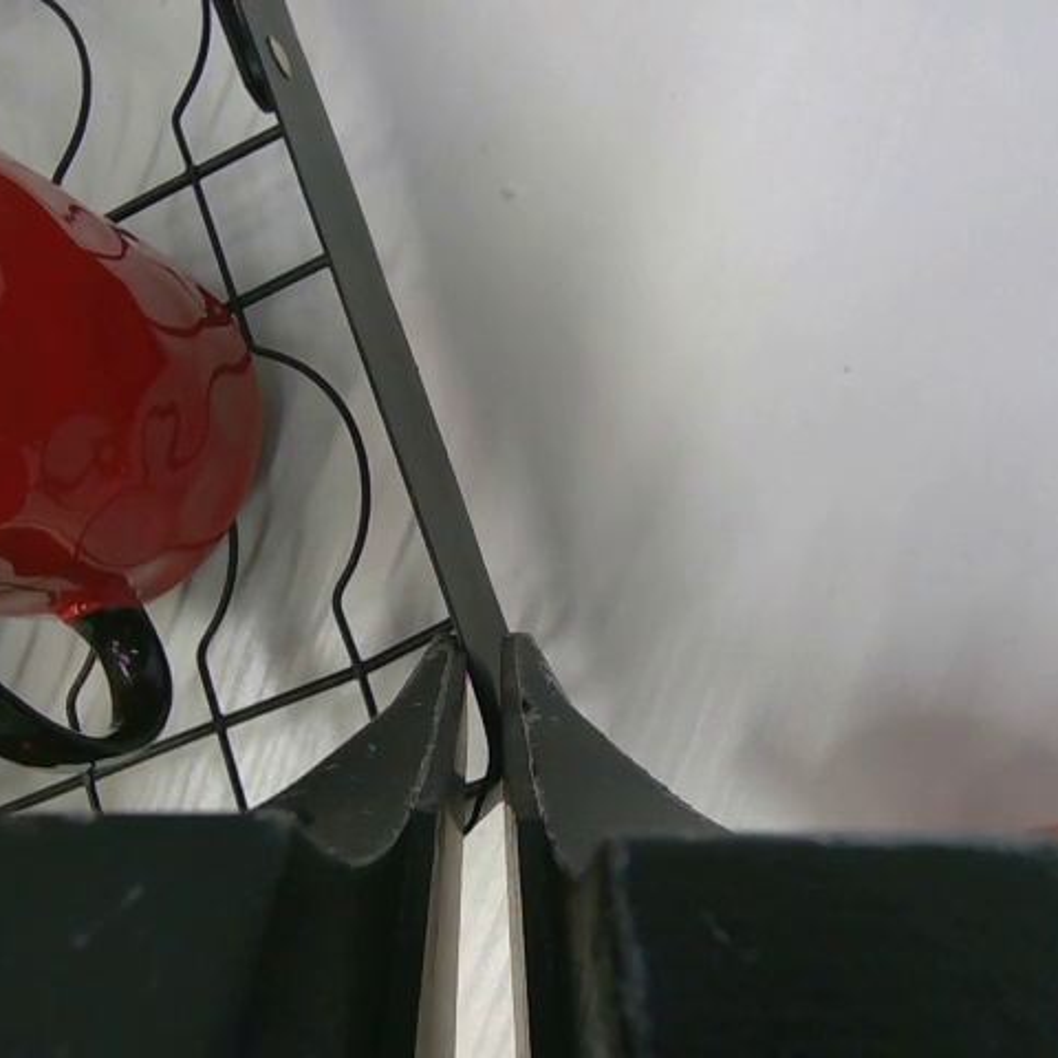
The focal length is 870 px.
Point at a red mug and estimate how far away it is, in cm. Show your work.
Pixel: (31, 402)
Edges: (31, 173), (31, 763)
Size in pixels = 763 − 173 = 590 px
Actual size ≈ 9.9 cm
Depth = focal length × actual size / size in pixels = 870 × 9.9 / 590 = 14.6 cm
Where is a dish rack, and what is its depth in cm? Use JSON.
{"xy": [236, 188], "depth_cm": 23.3}
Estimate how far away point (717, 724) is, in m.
0.195
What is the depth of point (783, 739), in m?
0.191
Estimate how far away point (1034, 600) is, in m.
0.183
